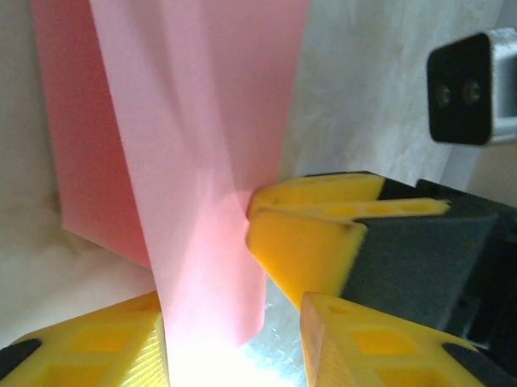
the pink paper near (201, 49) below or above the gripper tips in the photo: Above.
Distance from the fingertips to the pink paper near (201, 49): 77mm.
